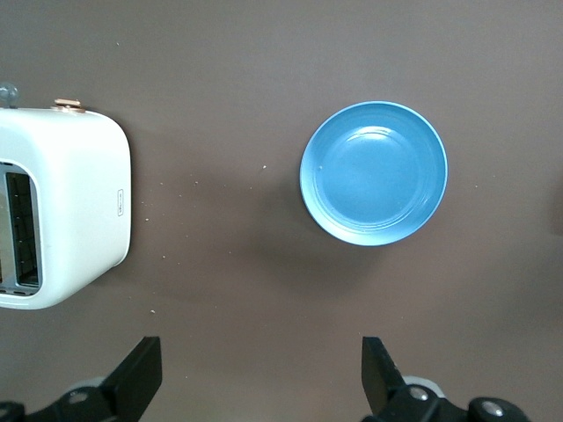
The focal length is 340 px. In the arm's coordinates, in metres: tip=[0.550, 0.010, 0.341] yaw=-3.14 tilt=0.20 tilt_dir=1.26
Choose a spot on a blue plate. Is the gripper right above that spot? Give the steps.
Blue plate: pixel (374, 164)
Going straight down, the gripper lands at: (292, 190)
Error right in the picture ≈ 0.116 m
Error up in the picture ≈ 0.037 m
Picture right, in the arm's axes = (cos(yaw), sin(yaw)) = (cos(-3.14), sin(-3.14)) = (-1.000, -0.002)
Picture up, in the arm's axes = (-sin(yaw), cos(yaw)) = (0.002, -1.000)
Move = error right × picture right + error up × picture up = 0.116 × (-1.000, -0.002) + 0.037 × (0.002, -1.000) = (-0.116, -0.037) m
New position = tip + move = (0.550, 0.010) + (-0.116, -0.037) = (0.434, -0.027) m
Length of the move = √((-0.116)² + (-0.037)²) = 0.122 m
Lined up (within 0.02 m)? 0.122 ≥ 0.02, so no
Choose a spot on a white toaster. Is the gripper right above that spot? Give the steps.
White toaster: pixel (65, 158)
Going straight down, the gripper lands at: (292, 190)
Error right in the picture ≈ -0.233 m
Error up in the picture ≈ 0.067 m
Picture right, in the arm's axes = (cos(yaw), sin(yaw)) = (cos(-3.14), sin(-3.14)) = (-1.000, -0.002)
Picture up, in the arm's axes = (-sin(yaw), cos(yaw)) = (0.002, -1.000)
Move = error right × picture right + error up × picture up = -0.233 × (-1.000, -0.002) + 0.067 × (0.002, -1.000) = (0.233, -0.067) m
New position = tip + move = (0.550, 0.010) + (0.233, -0.067) = (0.783, -0.057) m
Length of the move = √(0.233² + (-0.067)²) = 0.242 m
Lined up (within 0.02 m)? 0.242 ≥ 0.02, so no
